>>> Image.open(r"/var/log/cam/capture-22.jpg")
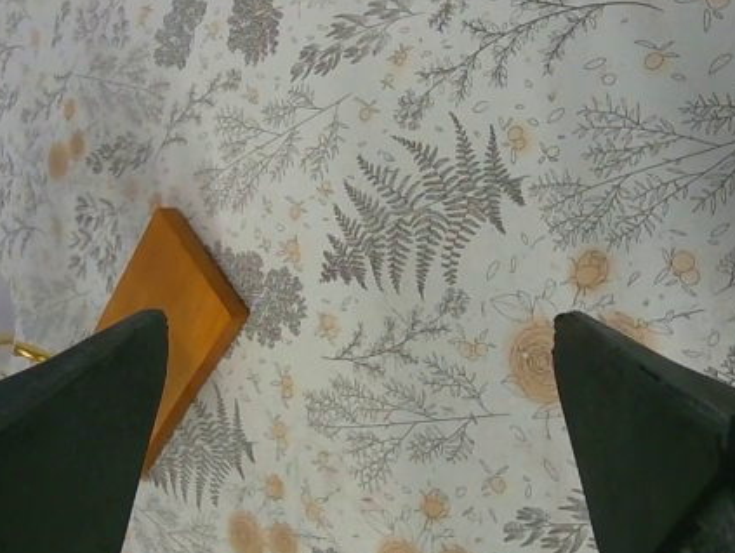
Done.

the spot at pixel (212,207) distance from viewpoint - 53.3 centimetres
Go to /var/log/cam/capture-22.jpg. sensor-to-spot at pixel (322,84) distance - 45.5 centimetres
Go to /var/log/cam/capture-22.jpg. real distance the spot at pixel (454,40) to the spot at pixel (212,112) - 21.9 centimetres
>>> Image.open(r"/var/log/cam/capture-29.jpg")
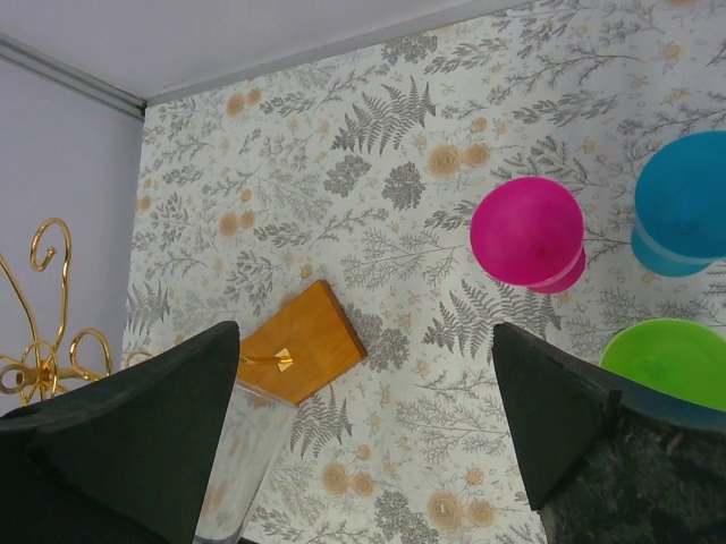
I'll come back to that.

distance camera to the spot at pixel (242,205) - 70.1 centimetres
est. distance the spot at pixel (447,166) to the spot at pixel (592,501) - 50.0 centimetres
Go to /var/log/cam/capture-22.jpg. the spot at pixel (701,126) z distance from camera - 31.4 centimetres
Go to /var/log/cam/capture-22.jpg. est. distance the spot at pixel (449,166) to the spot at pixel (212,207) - 21.7 centimetres
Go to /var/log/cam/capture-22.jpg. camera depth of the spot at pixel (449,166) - 39.9 centimetres
